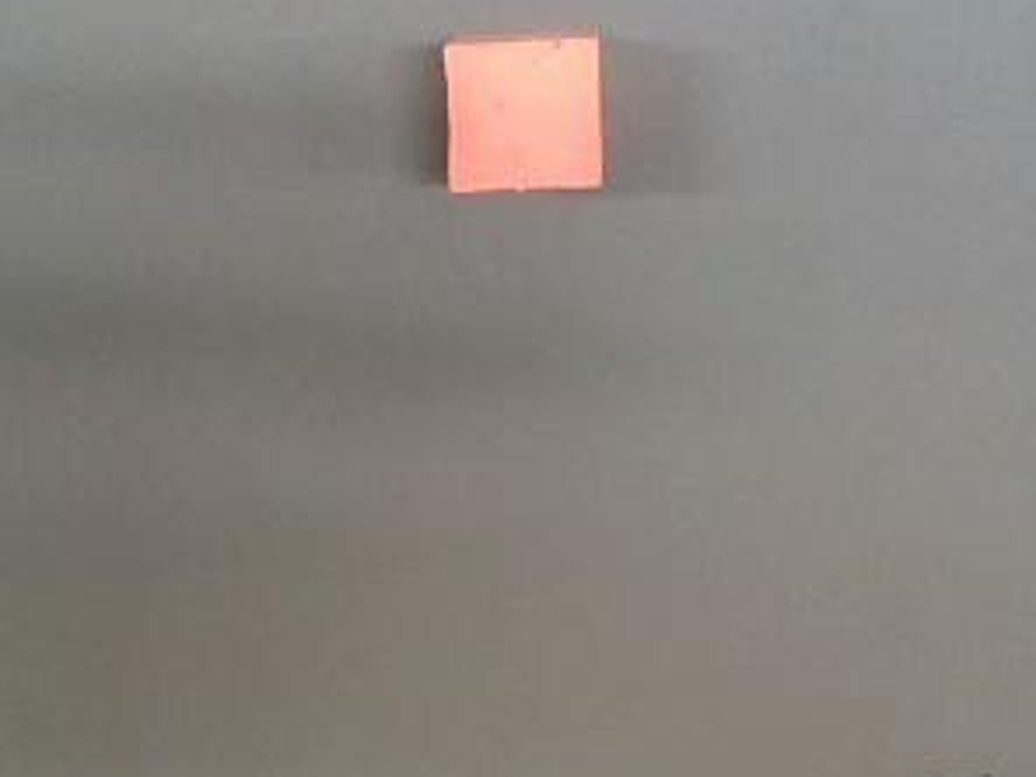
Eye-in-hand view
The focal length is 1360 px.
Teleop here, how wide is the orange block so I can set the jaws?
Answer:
around 2.4 inches
